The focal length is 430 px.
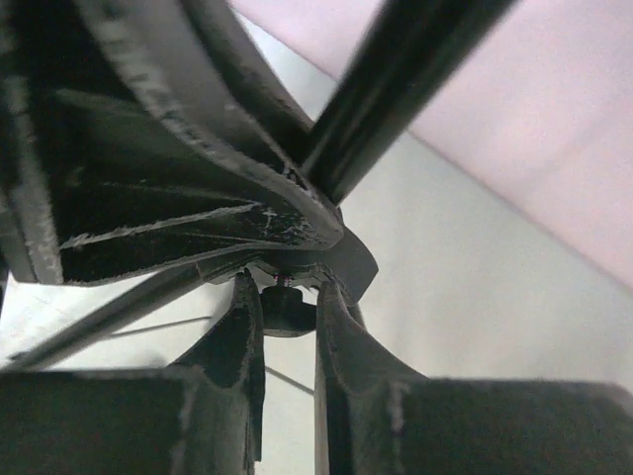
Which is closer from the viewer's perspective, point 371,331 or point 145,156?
point 145,156

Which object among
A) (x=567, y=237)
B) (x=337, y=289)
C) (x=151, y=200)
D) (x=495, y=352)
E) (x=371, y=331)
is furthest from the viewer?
(x=567, y=237)

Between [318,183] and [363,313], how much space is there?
0.331 m

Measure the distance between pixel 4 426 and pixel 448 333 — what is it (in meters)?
0.458

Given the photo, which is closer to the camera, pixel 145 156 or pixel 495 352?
pixel 145 156

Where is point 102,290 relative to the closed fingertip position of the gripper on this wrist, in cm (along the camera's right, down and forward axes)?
(-17.4, 2.8, 20.5)

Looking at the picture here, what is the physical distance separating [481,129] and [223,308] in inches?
13.48

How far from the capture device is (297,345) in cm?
39.3

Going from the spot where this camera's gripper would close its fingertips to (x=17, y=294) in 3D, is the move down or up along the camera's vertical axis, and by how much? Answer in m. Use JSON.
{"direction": "down", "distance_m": 0.029}

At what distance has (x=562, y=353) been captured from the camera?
49.0 cm

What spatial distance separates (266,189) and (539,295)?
19.49 inches

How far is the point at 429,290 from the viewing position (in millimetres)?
462

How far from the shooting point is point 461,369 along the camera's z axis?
441 millimetres

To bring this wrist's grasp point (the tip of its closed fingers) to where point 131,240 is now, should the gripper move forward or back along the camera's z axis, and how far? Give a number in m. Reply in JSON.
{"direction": "back", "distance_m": 0.040}

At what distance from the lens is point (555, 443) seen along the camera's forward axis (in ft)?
0.104

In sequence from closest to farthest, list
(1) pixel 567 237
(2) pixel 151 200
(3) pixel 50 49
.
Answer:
(3) pixel 50 49 → (2) pixel 151 200 → (1) pixel 567 237

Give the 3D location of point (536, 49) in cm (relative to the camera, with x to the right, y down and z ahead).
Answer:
(20.1, -17.2, 39.7)

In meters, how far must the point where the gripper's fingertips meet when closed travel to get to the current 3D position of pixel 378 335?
0.295

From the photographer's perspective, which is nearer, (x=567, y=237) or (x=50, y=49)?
(x=50, y=49)

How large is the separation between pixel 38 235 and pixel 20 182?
0.019m

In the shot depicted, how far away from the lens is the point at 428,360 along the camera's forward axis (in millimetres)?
433

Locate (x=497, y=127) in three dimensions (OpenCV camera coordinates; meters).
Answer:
(0.198, -0.121, 0.475)

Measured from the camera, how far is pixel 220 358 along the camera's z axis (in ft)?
0.262

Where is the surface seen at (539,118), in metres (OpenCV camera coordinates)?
(0.228, -0.122, 0.444)

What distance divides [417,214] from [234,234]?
401mm

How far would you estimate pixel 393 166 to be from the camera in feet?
1.660

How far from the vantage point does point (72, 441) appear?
3.0cm
